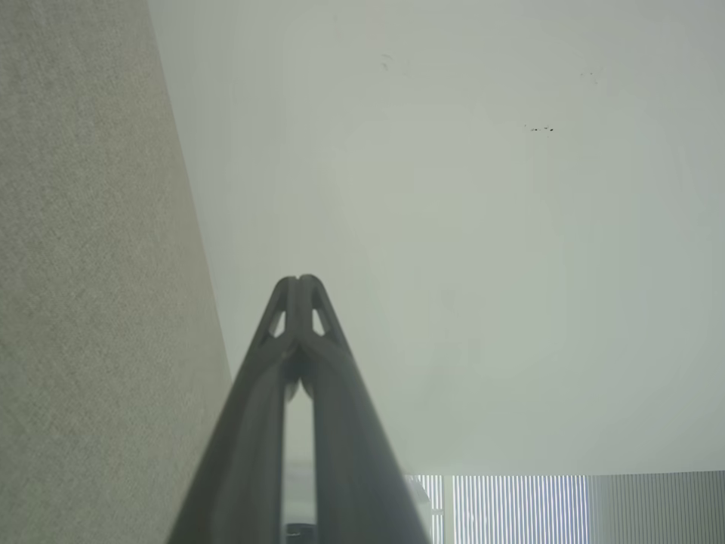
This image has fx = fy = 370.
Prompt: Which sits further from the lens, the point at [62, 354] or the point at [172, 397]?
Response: point at [172, 397]

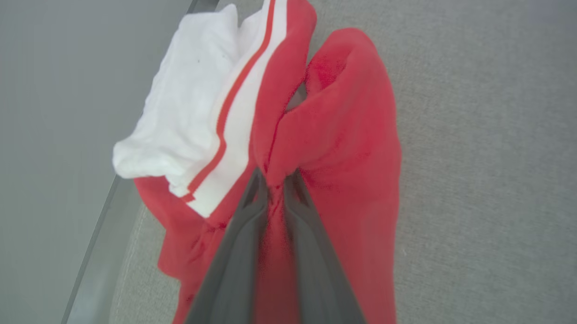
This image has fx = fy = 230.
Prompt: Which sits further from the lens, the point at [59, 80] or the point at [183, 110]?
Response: point at [59, 80]

